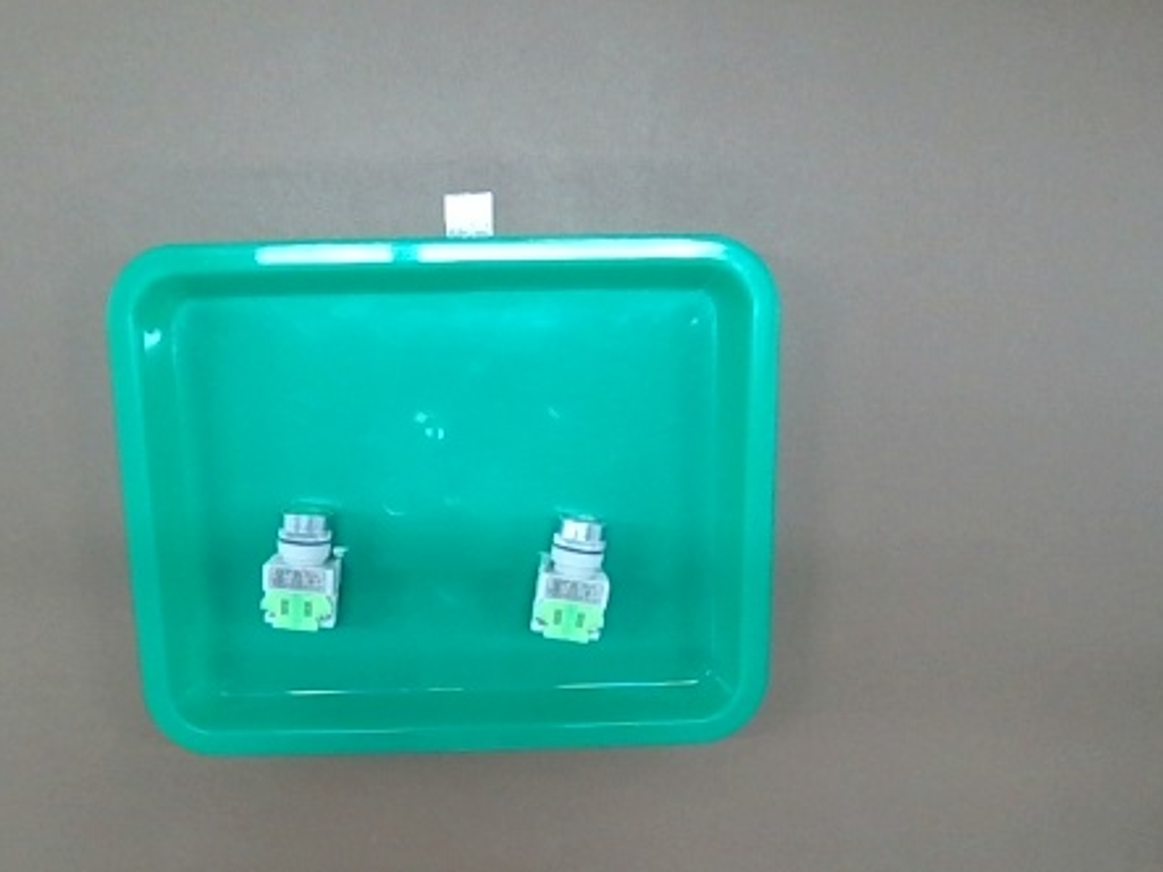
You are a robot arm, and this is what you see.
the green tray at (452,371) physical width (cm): 33.4
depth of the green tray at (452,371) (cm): 53.7
